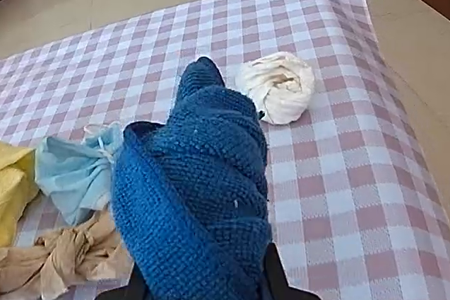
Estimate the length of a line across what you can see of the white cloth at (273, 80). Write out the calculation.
True size ≈ 4.6 cm
Endpoints: (254, 60), (304, 112)
Size in pixels = sqrt((304 - 254)^2 + (112 - 60)^2) = 72 px
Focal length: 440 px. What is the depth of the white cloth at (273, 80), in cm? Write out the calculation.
Distance = focal length * true size / size in pixels = 440 * 4.6 / 72 = 28.1 cm
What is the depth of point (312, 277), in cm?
19.9
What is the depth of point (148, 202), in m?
0.106
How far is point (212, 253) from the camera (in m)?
0.096
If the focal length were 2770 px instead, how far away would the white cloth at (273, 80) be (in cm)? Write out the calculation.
Distance = focal length * true size / size in pixels = 2770 * 4.6 / 72 = 177.0 cm
